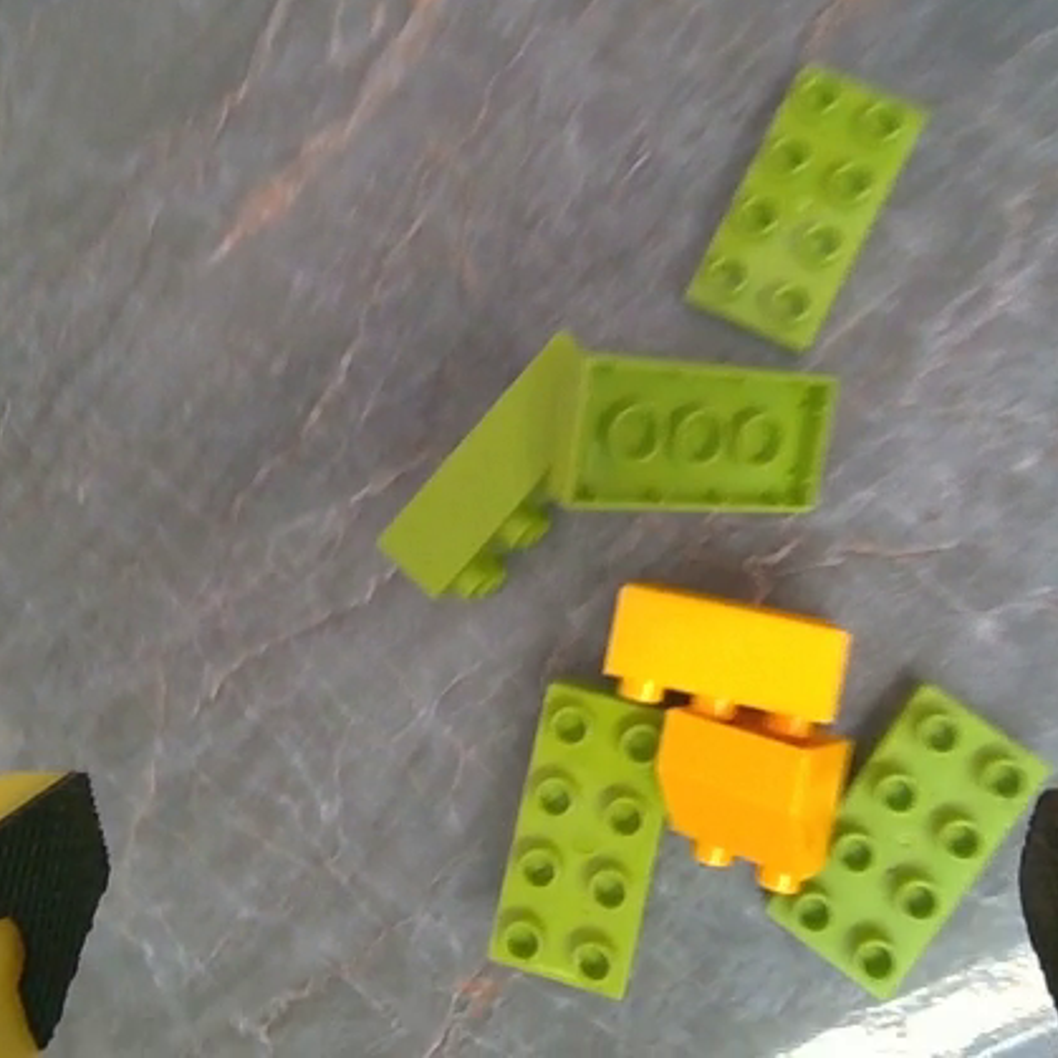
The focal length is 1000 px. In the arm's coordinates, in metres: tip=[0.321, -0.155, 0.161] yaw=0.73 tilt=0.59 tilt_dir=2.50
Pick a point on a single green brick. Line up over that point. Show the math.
Single green brick: pixel (809, 208)
Spot straight below the gripper: (644, 687)
Error right in the image ≈ 0.041 m
Error up in the image ≈ 0.108 m
Image right, in the arm's axes = (cos(yaw), sin(yaw)) = (cos(0.73), sin(0.73)) = (0.745, 0.667)
Image up, in the arm's axes = (-sin(yaw), cos(yaw)) = (-0.667, 0.745)
Move = error right * image right + error up * image up = 0.041 * (0.745, 0.667) + 0.108 * (-0.667, 0.745) = (-0.041, 0.108) m
Goal = tip + move = (0.321, -0.155) + (-0.041, 0.108) = (0.280, -0.047) m
Distance to move = sqrt((-0.041)^2 + 0.108^2) = 0.116 m
Lined up already (within 0.02 m)? 0.116 >= 0.02, so no
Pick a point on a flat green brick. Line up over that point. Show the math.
Flat green brick: pixel (594, 839)
Spot straight below the gripper: (644, 687)
Error right in the image ≈ -0.013 m
Error up in the image ≈ -0.035 m
Image right, in the arm's axes = (cos(yaw), sin(yaw)) = (cos(0.73), sin(0.73)) = (0.745, 0.667)
Image up, in the arm's axes = (-sin(yaw), cos(yaw)) = (-0.667, 0.745)
Move = error right * image right + error up * image up = -0.013 * (0.745, 0.667) + (-0.035) * (-0.667, 0.745) = (0.014, -0.035) m
Goal = tip + move = (0.321, -0.155) + (0.014, -0.035) = (0.335, -0.190) m
Distance to move = sqrt(0.014^2 + (-0.035)^2) = 0.038 m
Lined up already (within 0.02 m)? 0.038 >= 0.02, so no
